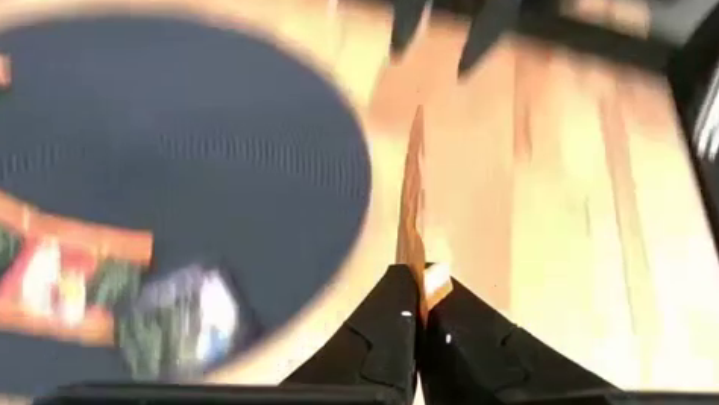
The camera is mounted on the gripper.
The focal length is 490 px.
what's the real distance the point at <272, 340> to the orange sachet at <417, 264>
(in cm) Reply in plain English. Roughly 23.5 cm.
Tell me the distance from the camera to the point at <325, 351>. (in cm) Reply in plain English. Approximately 6.7 cm.
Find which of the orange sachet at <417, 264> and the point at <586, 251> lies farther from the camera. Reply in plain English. Looks like the point at <586, 251>.
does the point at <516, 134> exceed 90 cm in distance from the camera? no
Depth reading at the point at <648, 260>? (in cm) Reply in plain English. I'd say 43.0 cm.
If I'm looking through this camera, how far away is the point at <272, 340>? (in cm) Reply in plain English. The depth is 31.3 cm.
